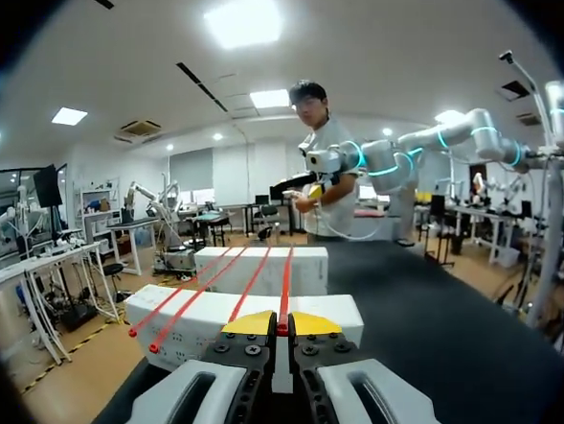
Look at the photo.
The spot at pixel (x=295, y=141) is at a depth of 511.1 centimeters.
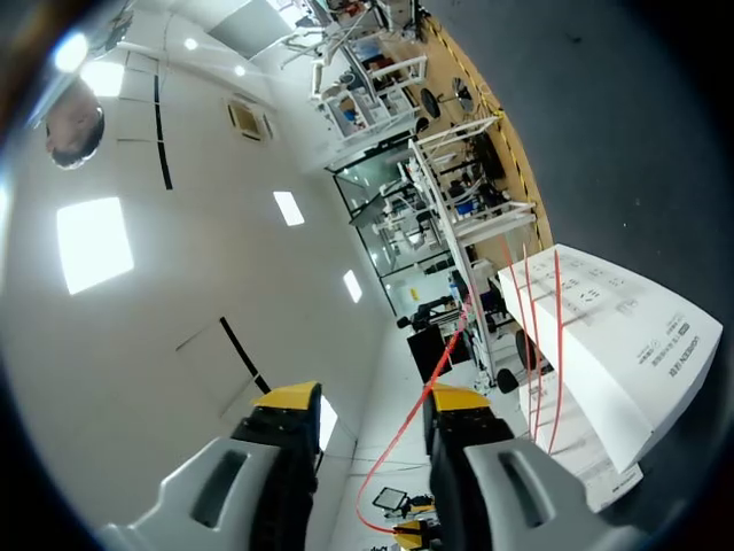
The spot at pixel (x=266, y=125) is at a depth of 346.1 centimeters.
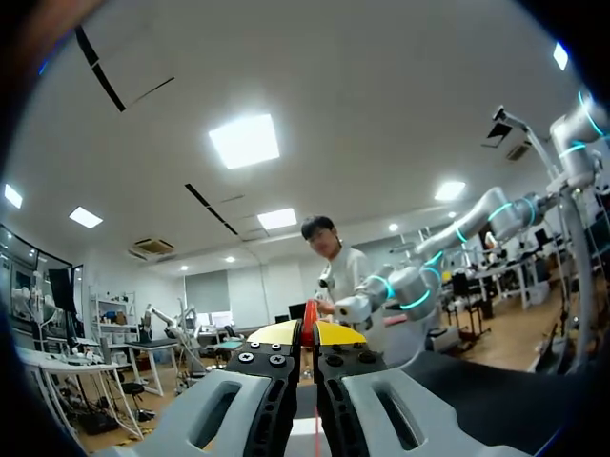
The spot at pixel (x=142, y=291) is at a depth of 362.7 centimeters.
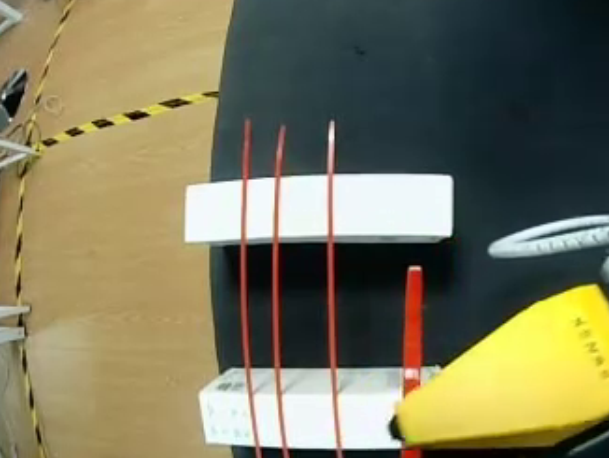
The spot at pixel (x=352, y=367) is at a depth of 47.9 centimeters.
